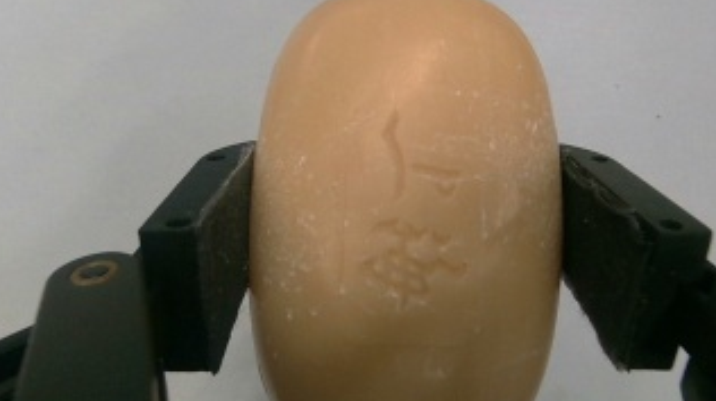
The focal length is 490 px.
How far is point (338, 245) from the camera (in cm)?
8.2
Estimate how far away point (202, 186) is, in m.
0.085
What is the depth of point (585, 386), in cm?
17.0
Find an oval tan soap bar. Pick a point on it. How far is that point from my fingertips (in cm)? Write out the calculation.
Where the fingertips would meet: pixel (393, 169), depth ≈ 10.8 cm
Oval tan soap bar: pixel (406, 195), depth ≈ 8.1 cm
Ahead = object depth - fingertip depth = 8.1 - 10.8 = -2.7 cm
Right of the fingertips ≈ 0.1 cm
Down from the fingertips ≈ 0.6 cm
Total distance = √(ahead² + right² + down²) = √((-2.7)² + 0.1² + 0.6²) = 2.8 cm
